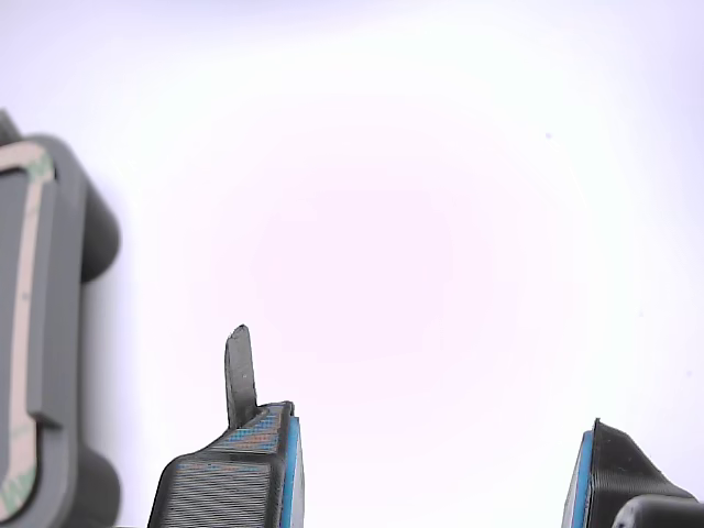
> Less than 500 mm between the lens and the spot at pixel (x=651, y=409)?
Yes
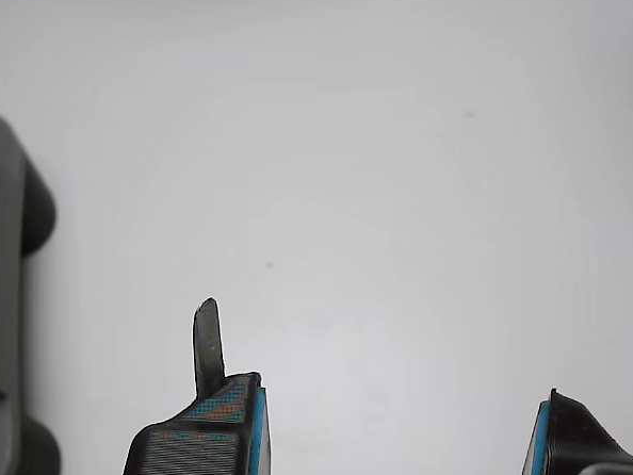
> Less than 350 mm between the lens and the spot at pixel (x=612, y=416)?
Yes
